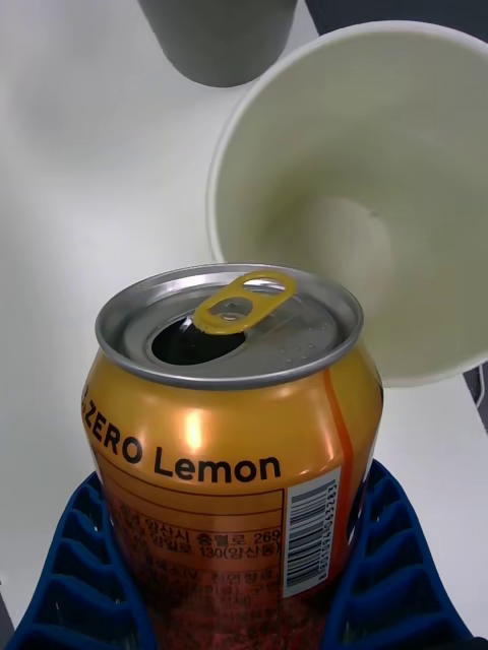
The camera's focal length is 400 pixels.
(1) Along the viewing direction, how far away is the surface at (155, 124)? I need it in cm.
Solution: 47.1 centimetres
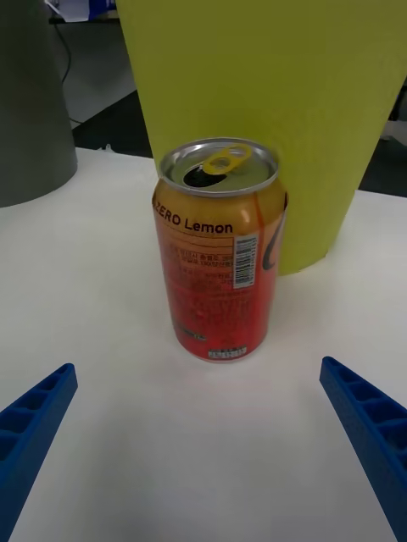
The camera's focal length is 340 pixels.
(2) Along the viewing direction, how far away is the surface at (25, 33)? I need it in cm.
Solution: 29.4 centimetres
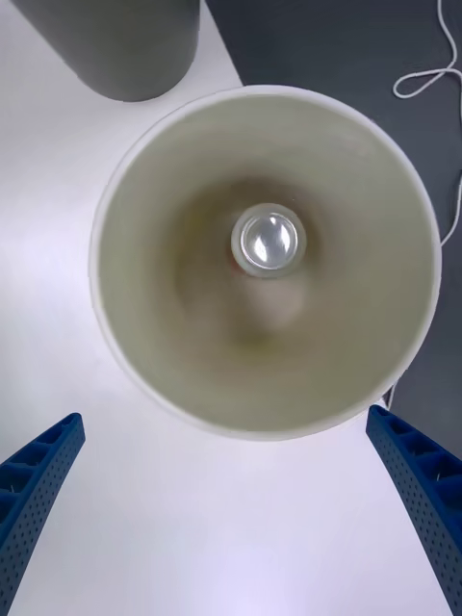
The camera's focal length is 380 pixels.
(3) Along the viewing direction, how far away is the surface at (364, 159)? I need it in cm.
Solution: 24.0 centimetres
